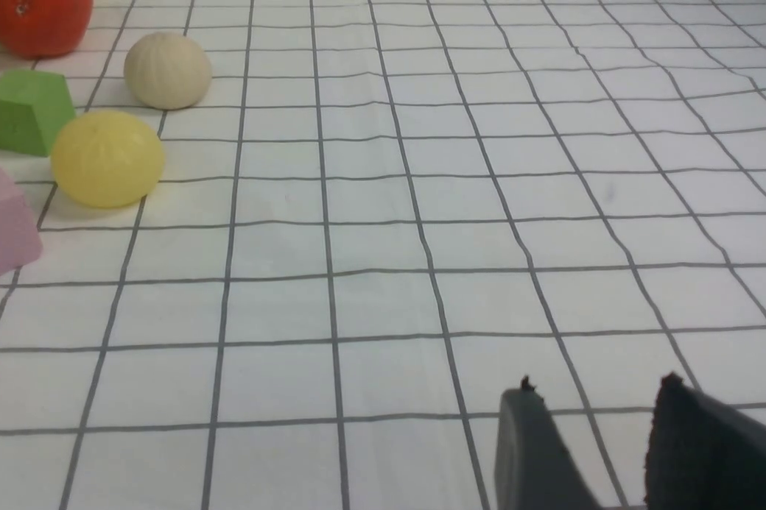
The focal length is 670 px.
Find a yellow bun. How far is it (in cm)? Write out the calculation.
Pixel: (109, 148)
Edge pixels: (51, 159), (163, 159)
Span in pixels = 163 - 51 = 112 px
True span ≈ 5.4 cm
Distance from the camera = focal length × true span / span in pixels = 670 × 5.4 / 112 = 32.3 cm
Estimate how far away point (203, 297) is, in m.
0.300
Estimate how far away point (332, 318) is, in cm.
29.1
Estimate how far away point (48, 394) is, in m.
0.261
